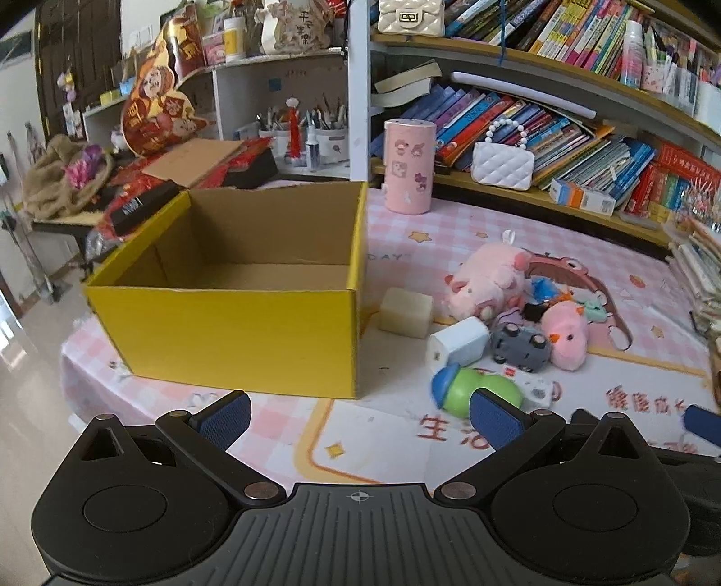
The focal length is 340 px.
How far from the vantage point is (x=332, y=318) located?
0.222 m

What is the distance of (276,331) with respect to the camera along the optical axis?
0.233 metres

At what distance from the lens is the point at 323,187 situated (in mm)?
379

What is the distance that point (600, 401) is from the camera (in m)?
0.272

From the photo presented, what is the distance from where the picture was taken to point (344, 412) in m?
0.276

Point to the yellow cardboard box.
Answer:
[235, 315]

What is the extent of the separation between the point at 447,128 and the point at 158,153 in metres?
0.772

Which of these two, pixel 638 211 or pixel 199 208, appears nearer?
pixel 199 208

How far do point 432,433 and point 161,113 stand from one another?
0.935 m

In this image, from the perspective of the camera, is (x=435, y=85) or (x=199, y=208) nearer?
(x=199, y=208)

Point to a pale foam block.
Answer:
[405,311]

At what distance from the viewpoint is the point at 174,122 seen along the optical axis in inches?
26.95

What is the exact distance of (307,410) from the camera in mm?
277

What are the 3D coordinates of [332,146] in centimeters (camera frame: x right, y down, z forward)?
(-7.4, -41.4, 76.9)

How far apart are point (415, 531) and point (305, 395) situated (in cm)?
24.6

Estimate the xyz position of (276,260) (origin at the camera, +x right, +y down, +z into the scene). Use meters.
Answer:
(-0.117, -0.070, 0.446)

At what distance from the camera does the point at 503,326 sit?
0.305 meters

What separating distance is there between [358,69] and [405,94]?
0.351 feet

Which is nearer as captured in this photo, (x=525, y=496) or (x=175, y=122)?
(x=525, y=496)
